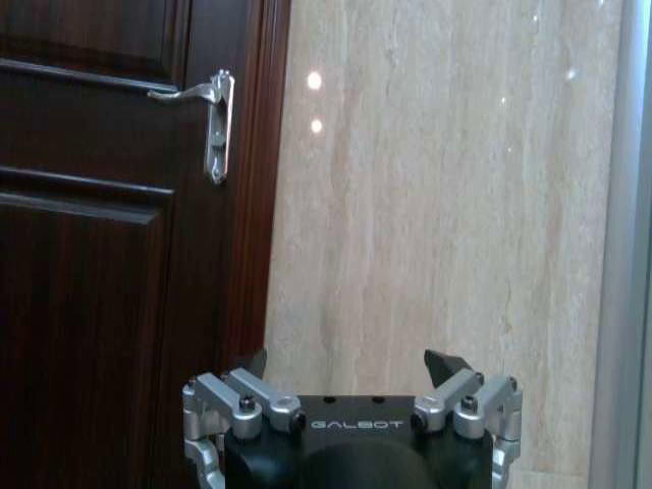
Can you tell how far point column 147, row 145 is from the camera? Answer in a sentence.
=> That's 0.563m.
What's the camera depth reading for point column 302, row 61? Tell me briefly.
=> Around 0.478m.
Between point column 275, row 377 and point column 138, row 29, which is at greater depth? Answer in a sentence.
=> It would be point column 138, row 29.
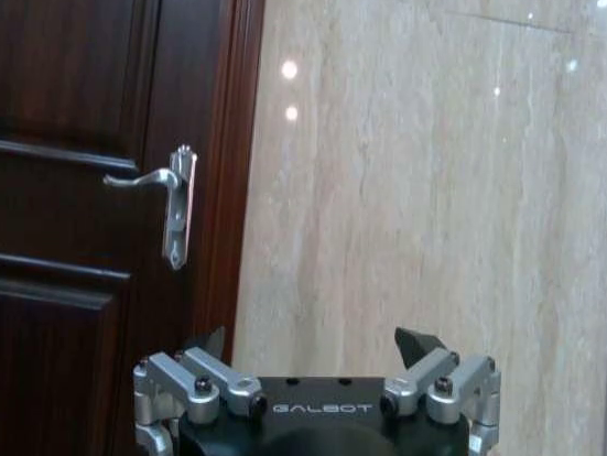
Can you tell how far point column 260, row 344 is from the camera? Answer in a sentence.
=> That's 0.466m.
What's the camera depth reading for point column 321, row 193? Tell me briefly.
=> Around 0.475m.
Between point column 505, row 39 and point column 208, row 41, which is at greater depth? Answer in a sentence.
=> It would be point column 208, row 41.
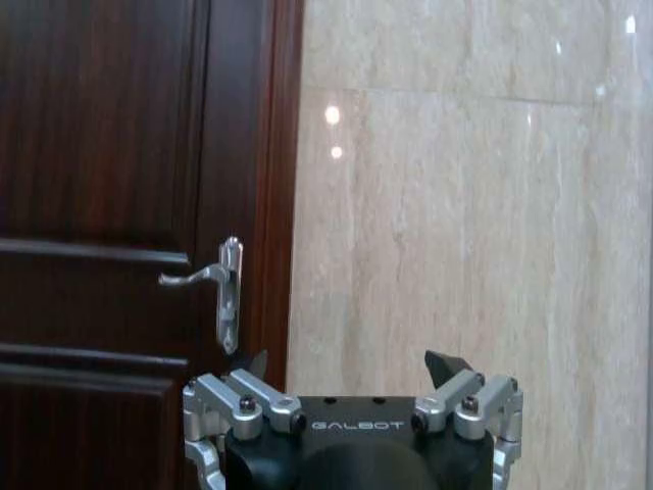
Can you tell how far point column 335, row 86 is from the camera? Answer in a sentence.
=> That's 0.474m.
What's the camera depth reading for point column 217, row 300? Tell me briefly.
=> Around 0.560m.
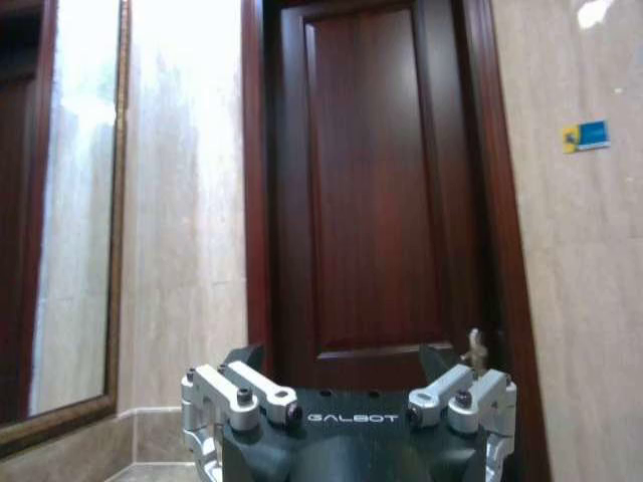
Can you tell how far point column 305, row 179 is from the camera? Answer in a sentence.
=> That's 1.139m.
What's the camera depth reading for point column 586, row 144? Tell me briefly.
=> Around 0.946m.
